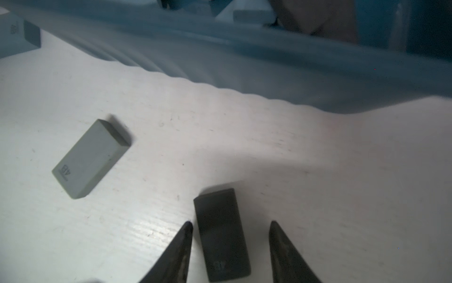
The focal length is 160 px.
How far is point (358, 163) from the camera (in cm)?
9.5
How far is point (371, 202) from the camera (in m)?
0.093
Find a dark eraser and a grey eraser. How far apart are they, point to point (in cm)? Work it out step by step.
Dark eraser: at (223, 243), depth ≈ 9.0 cm
Grey eraser: at (101, 146), depth ≈ 10.0 cm
Gap across the image ≈ 9.2 cm
Depth gap = 10.0 - 9.0 = 1.0 cm
Straight-line distance = √(gap across the image² + depth gap²) = √(9.2² + 1.0²) = 9.3 cm
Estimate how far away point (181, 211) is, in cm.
10.2
